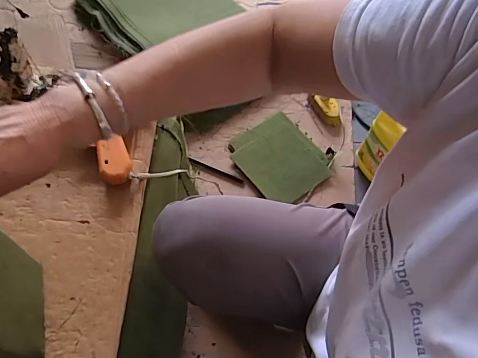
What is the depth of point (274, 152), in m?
0.998
